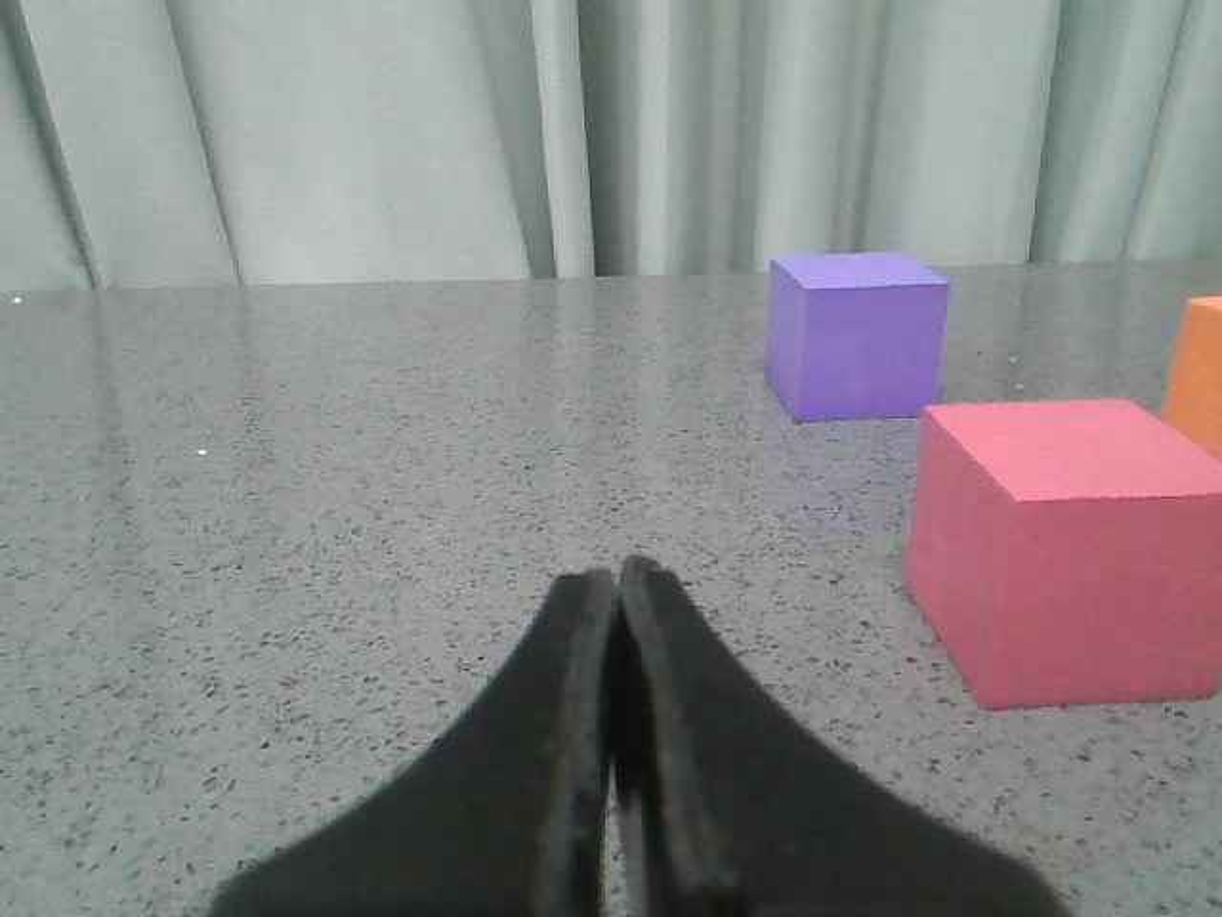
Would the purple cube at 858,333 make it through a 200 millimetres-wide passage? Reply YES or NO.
YES.
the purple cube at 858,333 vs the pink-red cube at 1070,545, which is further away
purple cube
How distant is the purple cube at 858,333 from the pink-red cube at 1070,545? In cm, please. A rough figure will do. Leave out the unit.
18
